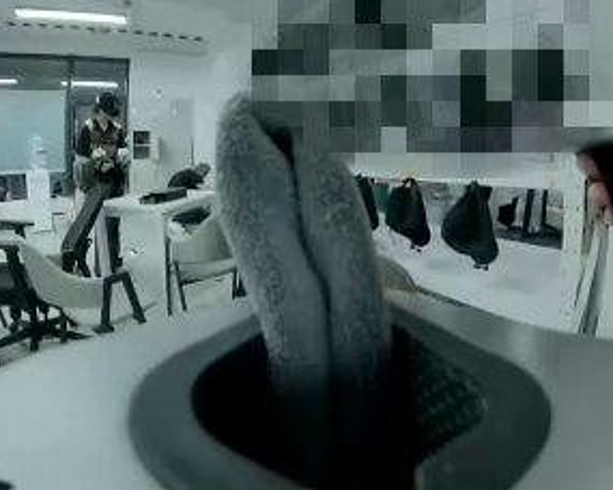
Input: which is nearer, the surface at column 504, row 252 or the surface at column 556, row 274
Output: the surface at column 556, row 274
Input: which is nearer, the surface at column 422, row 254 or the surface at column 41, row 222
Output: the surface at column 422, row 254
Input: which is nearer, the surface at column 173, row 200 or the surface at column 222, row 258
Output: the surface at column 222, row 258
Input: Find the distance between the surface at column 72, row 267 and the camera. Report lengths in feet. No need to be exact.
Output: approximately 5 ft
